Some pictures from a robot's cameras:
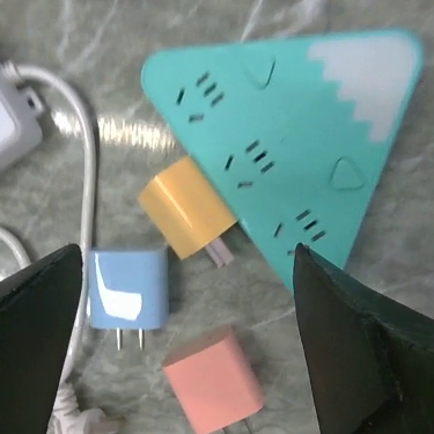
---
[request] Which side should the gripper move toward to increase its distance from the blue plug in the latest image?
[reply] right
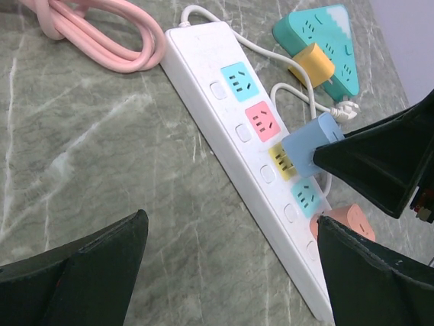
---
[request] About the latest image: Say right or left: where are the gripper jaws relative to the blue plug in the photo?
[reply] left
